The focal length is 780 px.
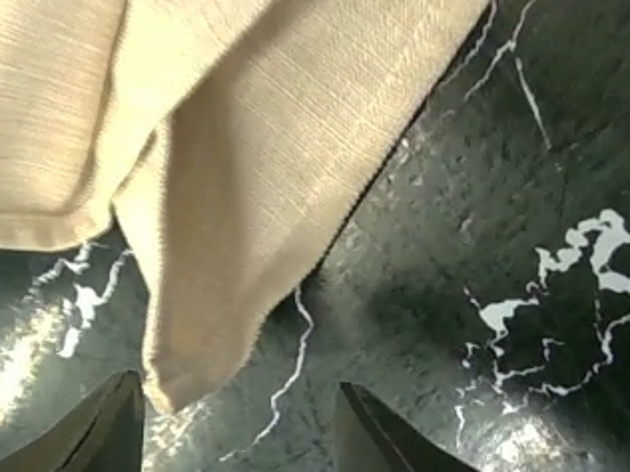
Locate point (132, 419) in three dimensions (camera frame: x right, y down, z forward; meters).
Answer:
(-0.034, 0.035, 0.143)

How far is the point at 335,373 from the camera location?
179mm

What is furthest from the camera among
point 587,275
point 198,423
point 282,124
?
point 198,423

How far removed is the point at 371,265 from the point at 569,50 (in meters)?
0.057

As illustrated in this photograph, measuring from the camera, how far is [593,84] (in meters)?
0.144

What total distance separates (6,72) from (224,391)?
0.302ft

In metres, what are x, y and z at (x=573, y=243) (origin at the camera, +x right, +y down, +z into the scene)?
(0.047, 0.002, 0.149)

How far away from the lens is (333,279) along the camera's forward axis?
17.6cm

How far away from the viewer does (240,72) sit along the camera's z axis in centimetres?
17.2

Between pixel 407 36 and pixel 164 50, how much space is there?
0.157ft

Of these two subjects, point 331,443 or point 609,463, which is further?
point 331,443

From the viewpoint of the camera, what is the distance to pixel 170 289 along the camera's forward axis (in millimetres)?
163

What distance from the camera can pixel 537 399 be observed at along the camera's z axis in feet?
0.515

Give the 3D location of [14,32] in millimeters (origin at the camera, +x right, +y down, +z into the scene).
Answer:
(-61, -42, 158)

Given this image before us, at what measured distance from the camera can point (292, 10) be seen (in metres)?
0.159

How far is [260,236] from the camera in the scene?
174mm

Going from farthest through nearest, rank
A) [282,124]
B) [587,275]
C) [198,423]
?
1. [198,423]
2. [282,124]
3. [587,275]

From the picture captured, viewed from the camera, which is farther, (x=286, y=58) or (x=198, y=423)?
(x=198, y=423)

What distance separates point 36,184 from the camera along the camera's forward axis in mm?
185

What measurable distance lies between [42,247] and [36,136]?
0.035 m

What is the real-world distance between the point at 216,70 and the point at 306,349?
0.217 ft

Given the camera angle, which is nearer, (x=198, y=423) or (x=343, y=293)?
(x=343, y=293)
